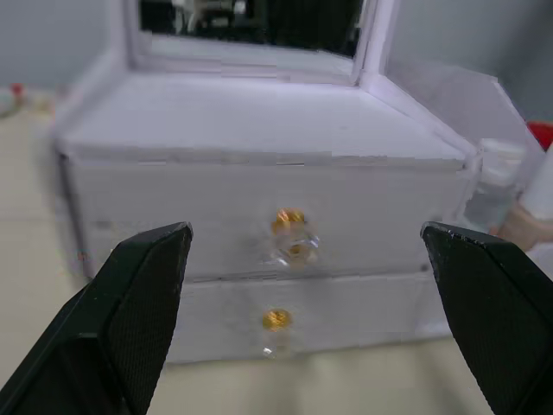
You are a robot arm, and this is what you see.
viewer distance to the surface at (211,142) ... 127mm
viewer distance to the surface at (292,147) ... 129mm
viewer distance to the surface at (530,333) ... 60mm
